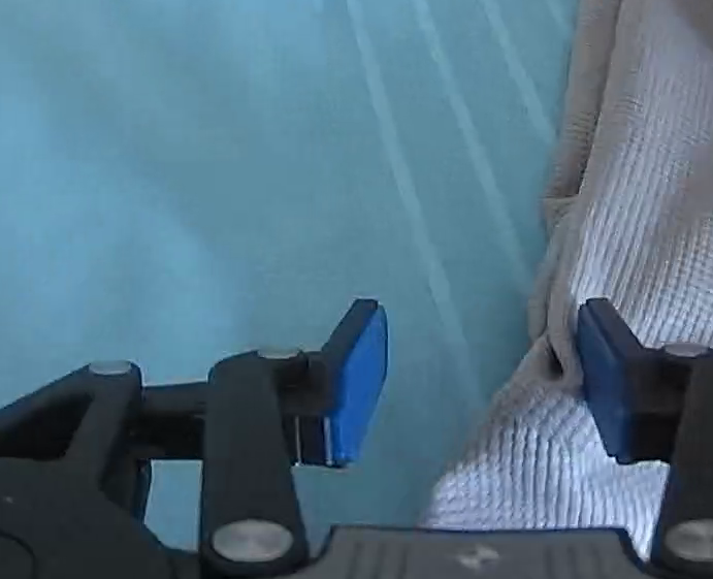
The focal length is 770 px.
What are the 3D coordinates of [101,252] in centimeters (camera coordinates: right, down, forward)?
(-6.7, -0.8, 19.5)

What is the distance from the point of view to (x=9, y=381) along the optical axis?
0.592 ft

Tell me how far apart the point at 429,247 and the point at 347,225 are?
22 mm

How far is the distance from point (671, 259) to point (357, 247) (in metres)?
0.078

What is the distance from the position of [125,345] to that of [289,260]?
4.7 cm

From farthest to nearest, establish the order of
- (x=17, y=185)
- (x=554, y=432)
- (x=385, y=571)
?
1. (x=17, y=185)
2. (x=554, y=432)
3. (x=385, y=571)

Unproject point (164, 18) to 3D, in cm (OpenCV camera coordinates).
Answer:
(-6.1, -8.0, 22.0)

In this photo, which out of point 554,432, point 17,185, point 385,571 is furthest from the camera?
point 17,185

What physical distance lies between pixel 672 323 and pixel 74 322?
14.4 cm

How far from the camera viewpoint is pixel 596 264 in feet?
0.566

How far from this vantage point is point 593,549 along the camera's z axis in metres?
0.066

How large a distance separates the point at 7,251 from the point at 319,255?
0.085 metres

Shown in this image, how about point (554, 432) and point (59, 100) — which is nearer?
point (554, 432)

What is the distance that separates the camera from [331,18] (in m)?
0.224

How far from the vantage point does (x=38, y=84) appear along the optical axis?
8.34 inches

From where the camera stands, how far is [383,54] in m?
0.221

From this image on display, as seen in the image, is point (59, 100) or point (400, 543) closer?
point (400, 543)

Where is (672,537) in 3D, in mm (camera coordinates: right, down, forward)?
(28, 24, 65)

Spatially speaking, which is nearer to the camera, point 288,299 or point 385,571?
point 385,571

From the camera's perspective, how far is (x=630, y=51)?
208mm

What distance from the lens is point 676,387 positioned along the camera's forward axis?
0.335ft

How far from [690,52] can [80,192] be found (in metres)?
0.182

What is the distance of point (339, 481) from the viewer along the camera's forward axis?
172 mm
